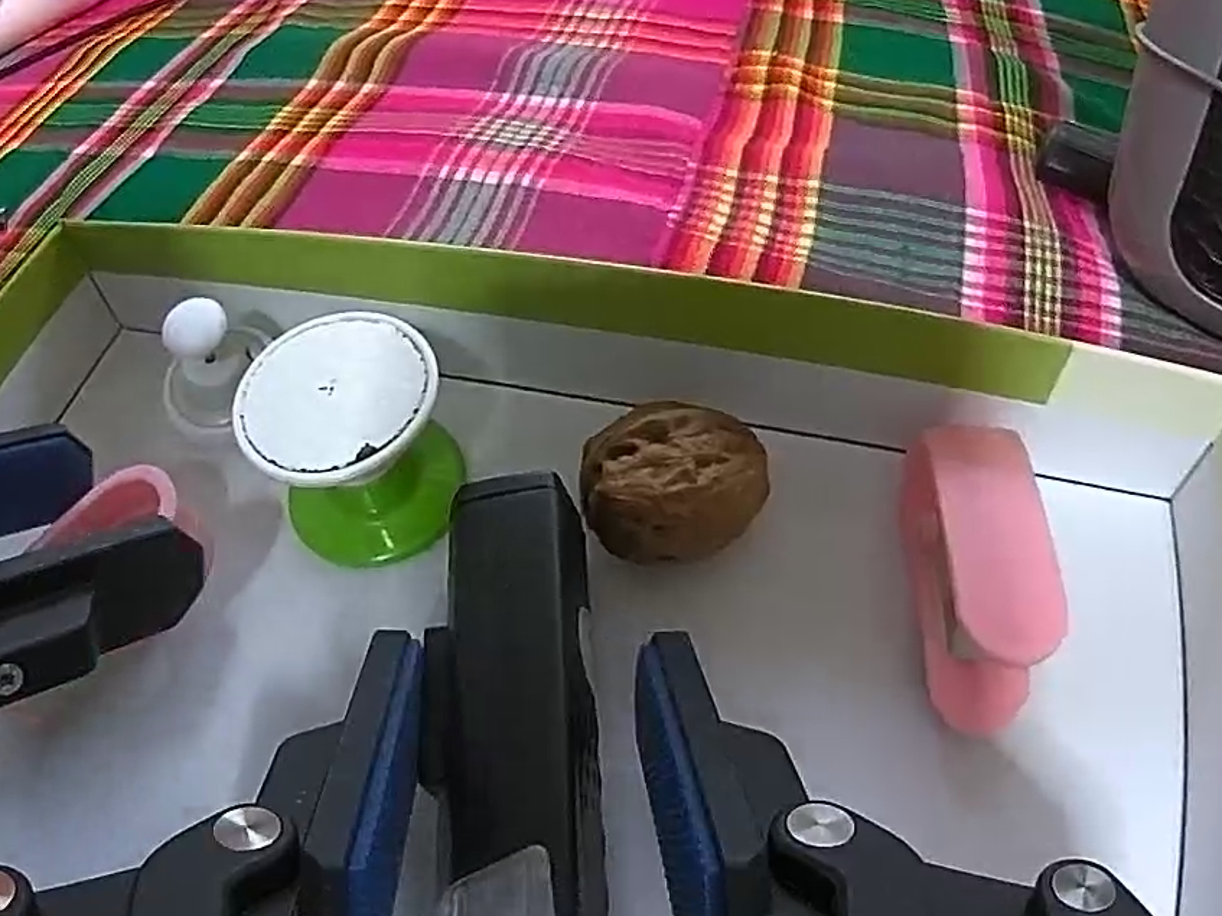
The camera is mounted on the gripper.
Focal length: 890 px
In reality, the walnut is 29 millimetres wide.
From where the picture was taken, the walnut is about 129 millimetres away.
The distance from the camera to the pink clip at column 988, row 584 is 111 millimetres.
